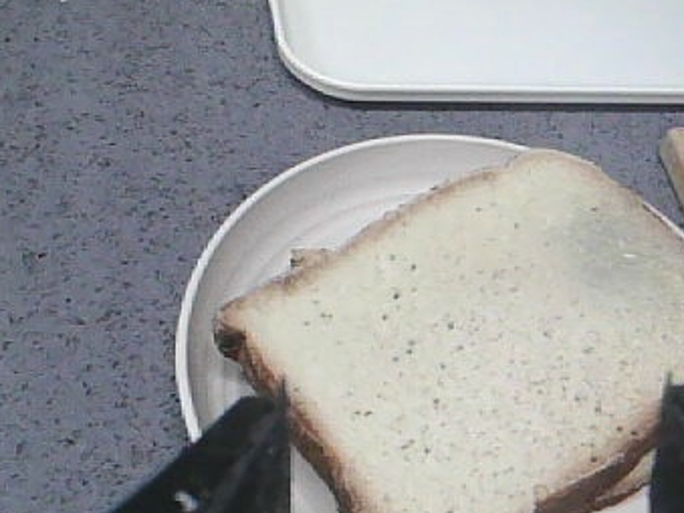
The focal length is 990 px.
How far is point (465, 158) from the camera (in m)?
0.39
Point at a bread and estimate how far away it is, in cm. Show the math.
Location: (473, 360)
Edges: (393, 212), (597, 495)
Span in the image = √((597 − 393)² + (495 − 212)²) = 349 px
True span ≈ 10.7 cm
Depth = focal length × true span / span in the image = 990 × 10.7 / 349 = 30.4 cm
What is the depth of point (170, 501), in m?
0.09
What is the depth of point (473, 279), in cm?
30.8
